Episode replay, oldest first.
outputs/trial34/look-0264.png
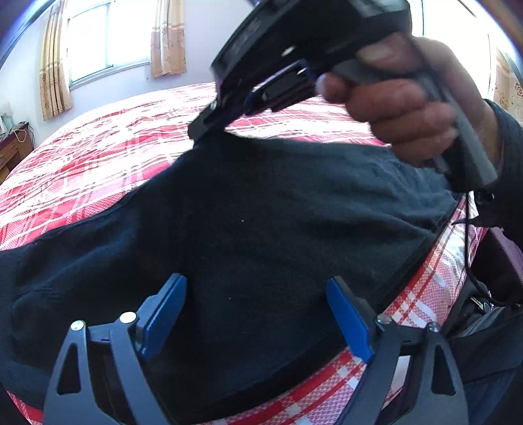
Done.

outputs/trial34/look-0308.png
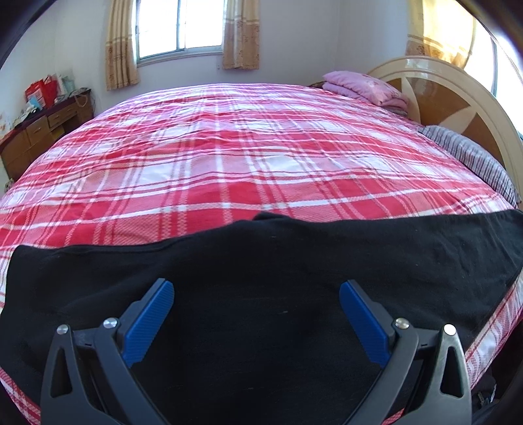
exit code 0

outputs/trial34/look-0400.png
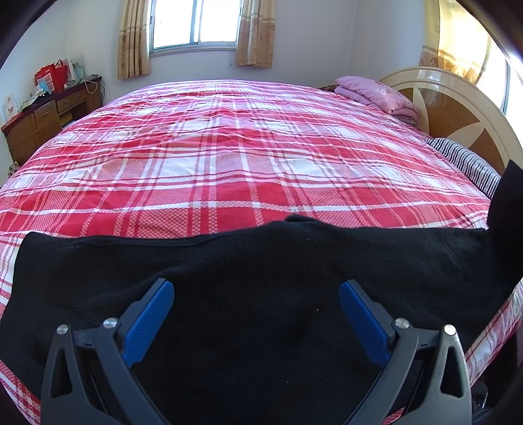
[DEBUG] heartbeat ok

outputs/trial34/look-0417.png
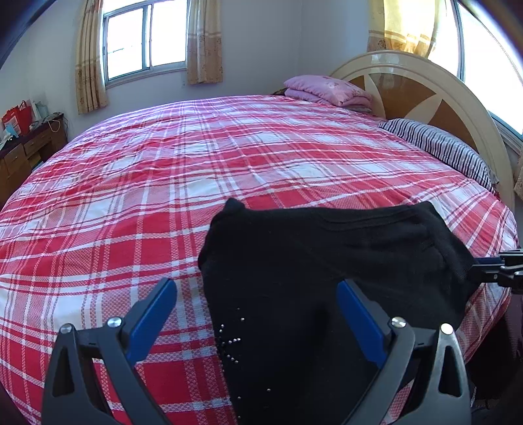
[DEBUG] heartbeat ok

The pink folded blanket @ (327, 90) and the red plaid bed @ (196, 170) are 1133 mm apart.
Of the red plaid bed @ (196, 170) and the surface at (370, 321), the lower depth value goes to the surface at (370, 321).
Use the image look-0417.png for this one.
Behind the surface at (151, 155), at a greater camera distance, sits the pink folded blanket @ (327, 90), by 625 mm.
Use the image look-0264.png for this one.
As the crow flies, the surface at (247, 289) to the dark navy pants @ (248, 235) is 38 mm.
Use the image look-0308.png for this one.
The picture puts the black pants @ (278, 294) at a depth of 114 mm.
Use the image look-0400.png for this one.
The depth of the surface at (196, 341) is 91 mm.
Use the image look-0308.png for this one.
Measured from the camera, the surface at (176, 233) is 156 mm away.
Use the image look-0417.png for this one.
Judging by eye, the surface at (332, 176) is 307 mm from the camera.
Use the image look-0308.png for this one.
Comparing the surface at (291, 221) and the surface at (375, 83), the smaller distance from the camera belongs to the surface at (291, 221).
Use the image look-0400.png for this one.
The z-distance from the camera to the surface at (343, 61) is 1587 mm.
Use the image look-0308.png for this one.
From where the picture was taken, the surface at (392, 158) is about 311 mm away.
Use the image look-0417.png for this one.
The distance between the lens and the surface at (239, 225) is 132 mm.
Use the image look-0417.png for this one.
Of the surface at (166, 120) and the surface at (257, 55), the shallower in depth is the surface at (166, 120).
